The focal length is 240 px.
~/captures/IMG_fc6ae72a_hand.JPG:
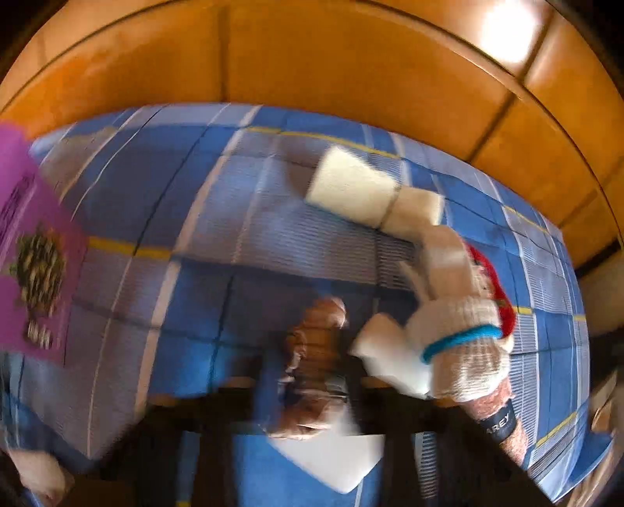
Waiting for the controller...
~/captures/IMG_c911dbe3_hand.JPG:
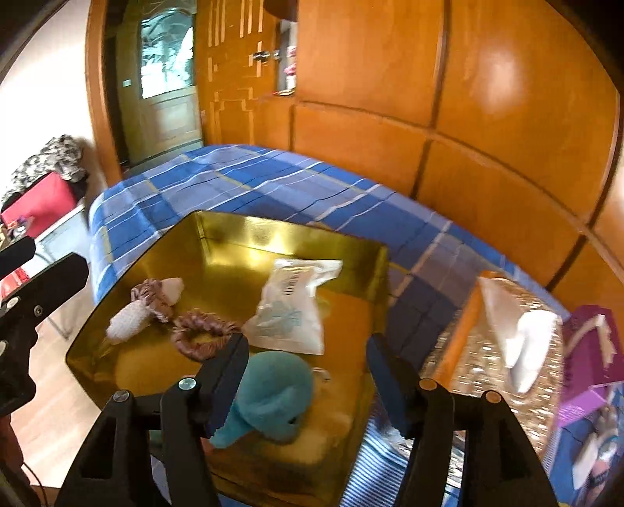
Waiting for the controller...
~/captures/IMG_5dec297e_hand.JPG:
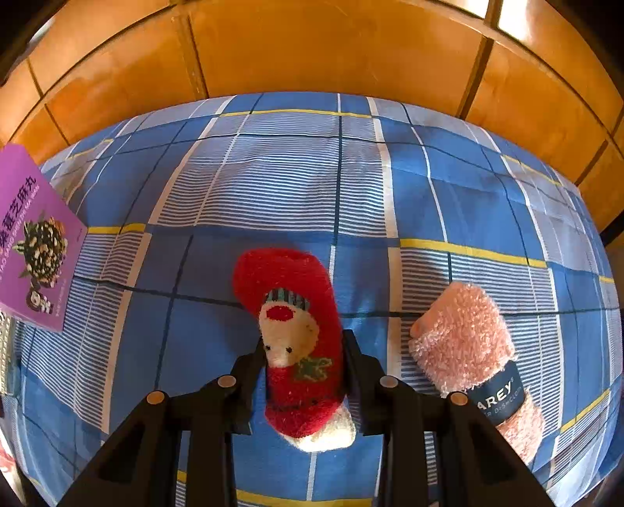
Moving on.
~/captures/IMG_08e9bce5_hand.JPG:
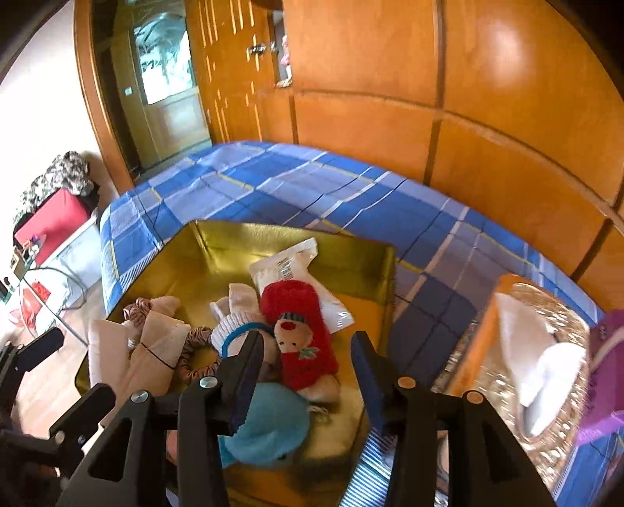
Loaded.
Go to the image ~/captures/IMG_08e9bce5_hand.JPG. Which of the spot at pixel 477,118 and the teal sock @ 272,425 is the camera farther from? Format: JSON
{"answer": "spot at pixel 477,118"}
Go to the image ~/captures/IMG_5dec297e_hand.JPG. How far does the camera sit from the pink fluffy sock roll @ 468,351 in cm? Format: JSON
{"answer_cm": 8.7}
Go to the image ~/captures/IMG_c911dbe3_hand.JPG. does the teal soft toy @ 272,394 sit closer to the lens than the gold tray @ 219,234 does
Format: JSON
{"answer": true}
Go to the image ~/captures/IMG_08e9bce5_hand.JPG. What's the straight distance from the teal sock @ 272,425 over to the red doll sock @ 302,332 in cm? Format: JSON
{"answer_cm": 7.4}
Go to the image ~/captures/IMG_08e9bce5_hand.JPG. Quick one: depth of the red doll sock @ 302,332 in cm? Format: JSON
{"answer_cm": 17.7}
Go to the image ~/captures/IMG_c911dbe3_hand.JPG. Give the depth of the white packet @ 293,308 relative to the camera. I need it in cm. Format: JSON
{"answer_cm": 21.4}
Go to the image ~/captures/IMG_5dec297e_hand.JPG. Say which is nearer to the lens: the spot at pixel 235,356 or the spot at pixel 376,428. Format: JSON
{"answer": "spot at pixel 376,428"}
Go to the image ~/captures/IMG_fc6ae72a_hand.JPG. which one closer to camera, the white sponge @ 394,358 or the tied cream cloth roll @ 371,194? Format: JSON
{"answer": "white sponge"}
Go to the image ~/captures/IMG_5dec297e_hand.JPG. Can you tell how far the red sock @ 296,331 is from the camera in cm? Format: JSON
{"answer_cm": 9.6}
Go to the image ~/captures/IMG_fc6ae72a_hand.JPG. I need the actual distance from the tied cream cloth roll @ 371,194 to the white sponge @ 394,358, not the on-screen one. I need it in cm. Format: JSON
{"answer_cm": 11.5}
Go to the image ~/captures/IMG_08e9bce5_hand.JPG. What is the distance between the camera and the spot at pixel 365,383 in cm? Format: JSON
{"answer_cm": 8.6}
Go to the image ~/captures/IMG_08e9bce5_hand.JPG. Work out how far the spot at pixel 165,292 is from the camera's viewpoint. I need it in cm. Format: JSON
{"answer_cm": 28.3}
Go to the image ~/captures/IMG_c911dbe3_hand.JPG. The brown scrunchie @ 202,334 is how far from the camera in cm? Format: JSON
{"answer_cm": 22.3}
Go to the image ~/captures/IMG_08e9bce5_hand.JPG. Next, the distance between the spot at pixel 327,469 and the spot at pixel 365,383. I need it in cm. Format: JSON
{"answer_cm": 12.0}
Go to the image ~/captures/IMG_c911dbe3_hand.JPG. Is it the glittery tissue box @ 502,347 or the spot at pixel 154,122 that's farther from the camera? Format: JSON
{"answer": "spot at pixel 154,122"}
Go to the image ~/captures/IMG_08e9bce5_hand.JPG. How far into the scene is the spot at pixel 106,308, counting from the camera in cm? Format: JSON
{"answer_cm": 30.6}
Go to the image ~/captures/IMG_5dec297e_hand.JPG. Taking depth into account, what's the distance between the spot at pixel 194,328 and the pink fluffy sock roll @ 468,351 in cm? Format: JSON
{"answer_cm": 14.3}
